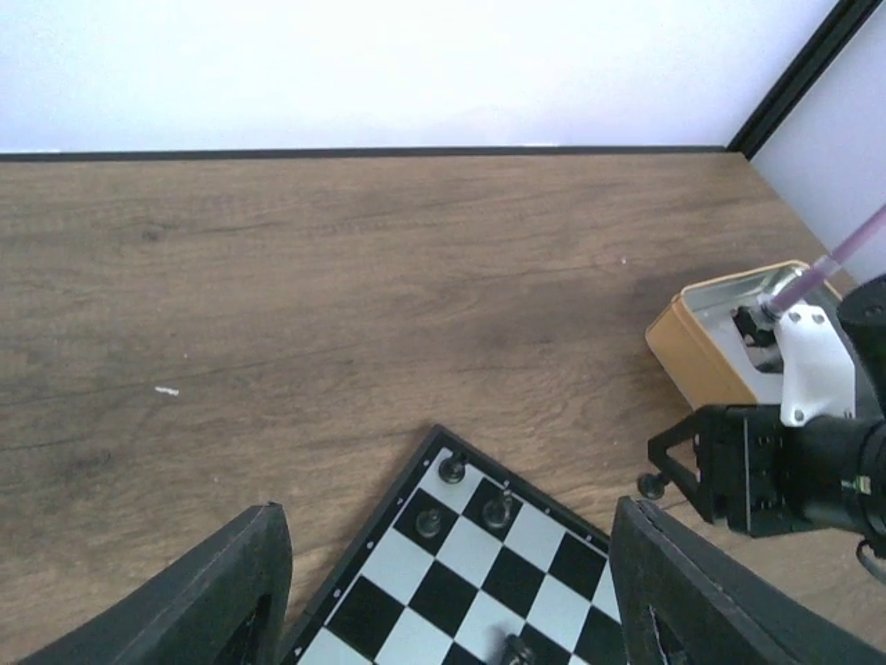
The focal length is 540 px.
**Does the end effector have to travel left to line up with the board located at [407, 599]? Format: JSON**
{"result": true}

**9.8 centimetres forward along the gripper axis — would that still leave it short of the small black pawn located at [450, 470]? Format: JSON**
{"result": true}

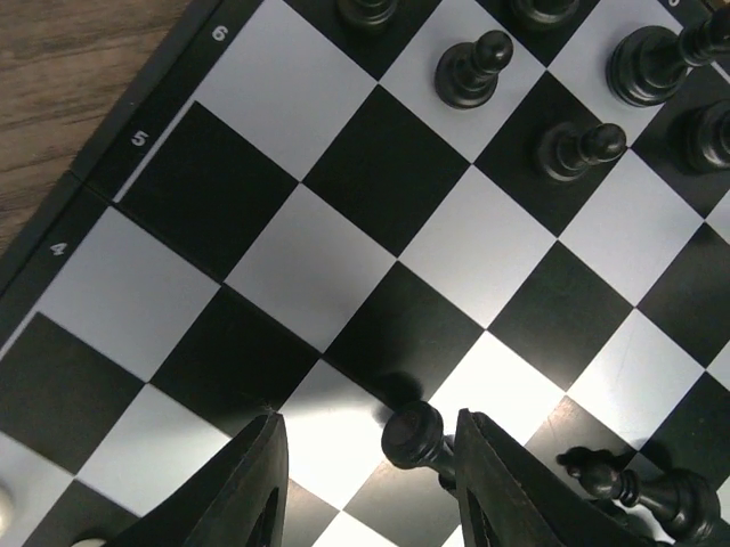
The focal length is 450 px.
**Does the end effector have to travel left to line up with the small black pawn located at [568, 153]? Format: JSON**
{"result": false}

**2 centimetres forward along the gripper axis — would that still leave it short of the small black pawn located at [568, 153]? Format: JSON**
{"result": true}

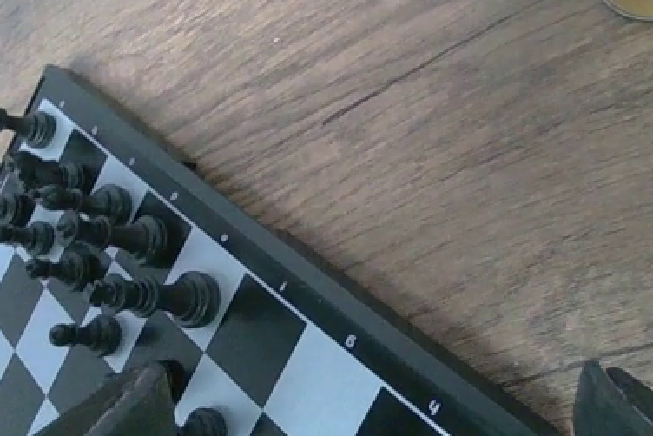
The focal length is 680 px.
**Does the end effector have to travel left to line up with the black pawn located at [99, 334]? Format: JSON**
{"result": true}

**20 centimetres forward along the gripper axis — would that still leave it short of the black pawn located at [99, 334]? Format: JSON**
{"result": false}

